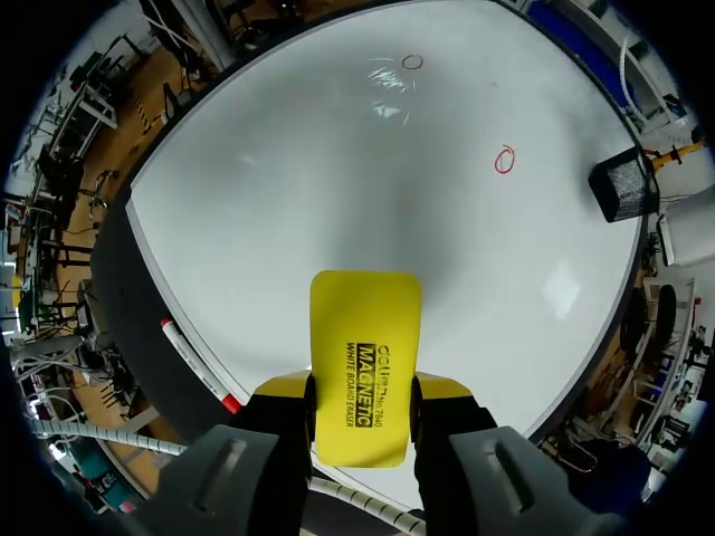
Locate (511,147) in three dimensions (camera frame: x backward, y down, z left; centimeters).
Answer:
(-18.7, -13.3, -15.6)

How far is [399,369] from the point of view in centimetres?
9.0

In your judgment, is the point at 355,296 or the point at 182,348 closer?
the point at 355,296

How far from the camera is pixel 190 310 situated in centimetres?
18.2

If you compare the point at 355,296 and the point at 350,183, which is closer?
the point at 355,296

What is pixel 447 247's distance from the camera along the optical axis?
18.5cm

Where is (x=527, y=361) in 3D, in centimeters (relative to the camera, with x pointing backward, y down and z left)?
(-18.4, 8.9, -16.7)

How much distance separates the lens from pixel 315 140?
0.610 feet

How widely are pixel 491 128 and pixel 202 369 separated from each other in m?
0.38

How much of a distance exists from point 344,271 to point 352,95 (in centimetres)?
20.1

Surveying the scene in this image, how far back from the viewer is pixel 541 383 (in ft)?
0.60

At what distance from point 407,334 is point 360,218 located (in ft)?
0.39

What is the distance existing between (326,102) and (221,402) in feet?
1.04

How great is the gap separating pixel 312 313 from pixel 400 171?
148 mm

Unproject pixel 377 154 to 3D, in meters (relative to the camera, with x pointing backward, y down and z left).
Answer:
(-0.186, -0.103, -0.012)

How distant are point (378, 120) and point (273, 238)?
14.5 centimetres

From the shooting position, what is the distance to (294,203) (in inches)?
7.28

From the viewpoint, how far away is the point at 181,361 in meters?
0.18

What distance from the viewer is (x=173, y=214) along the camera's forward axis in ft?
0.60

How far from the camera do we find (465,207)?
7.31 inches

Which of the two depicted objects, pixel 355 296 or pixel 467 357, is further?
pixel 467 357
